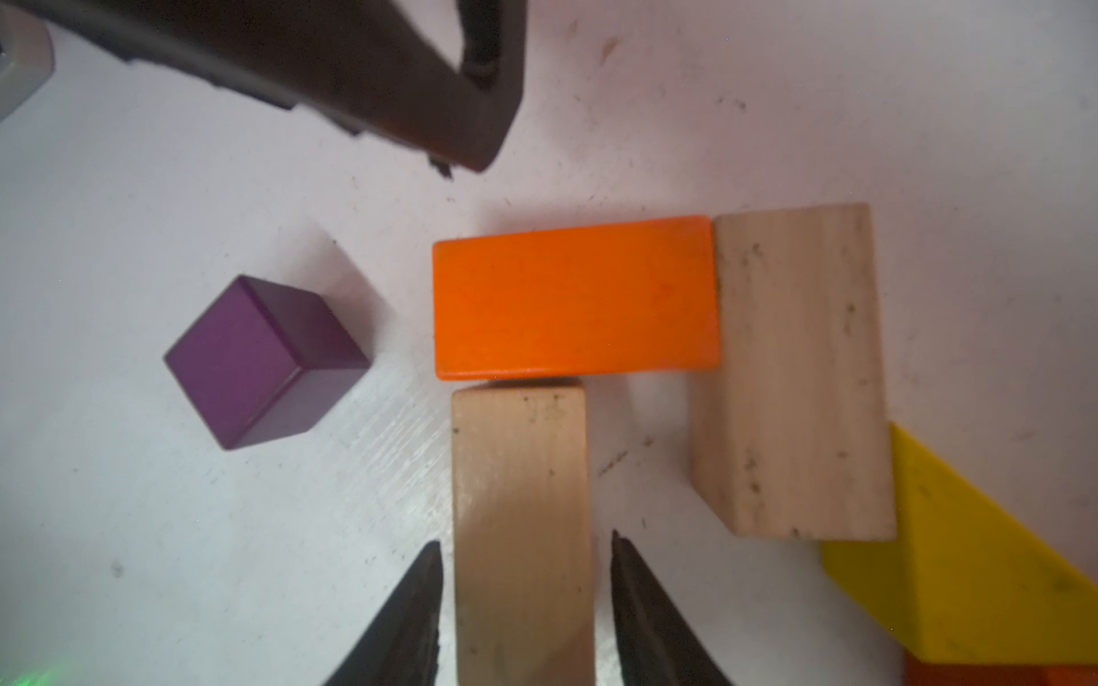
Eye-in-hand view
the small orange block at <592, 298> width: 2.9 centimeters
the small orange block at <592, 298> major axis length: 6.0 centimeters
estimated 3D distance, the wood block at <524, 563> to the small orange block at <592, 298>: 5.3 centimeters
